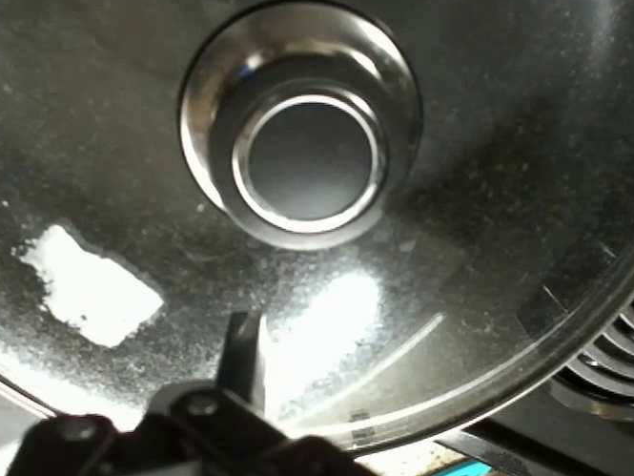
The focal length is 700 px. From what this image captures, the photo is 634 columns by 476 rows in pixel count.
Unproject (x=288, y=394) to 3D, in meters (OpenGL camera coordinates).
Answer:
(-0.009, -0.050, -0.223)

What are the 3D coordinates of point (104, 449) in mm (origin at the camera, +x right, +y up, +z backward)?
(-31, -31, -102)

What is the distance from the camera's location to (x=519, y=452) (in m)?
0.367

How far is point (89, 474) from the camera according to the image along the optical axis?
9.6 centimetres

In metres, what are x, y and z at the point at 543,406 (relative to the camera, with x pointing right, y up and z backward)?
(0.119, -0.089, -0.362)

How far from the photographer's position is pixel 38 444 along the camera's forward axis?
0.336ft

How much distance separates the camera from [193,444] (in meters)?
0.106

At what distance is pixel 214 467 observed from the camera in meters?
0.101

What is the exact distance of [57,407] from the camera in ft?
0.686

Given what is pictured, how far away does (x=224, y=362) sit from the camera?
13.0 cm

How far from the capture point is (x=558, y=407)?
36.3 centimetres

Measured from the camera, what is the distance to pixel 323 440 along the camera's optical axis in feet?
0.320
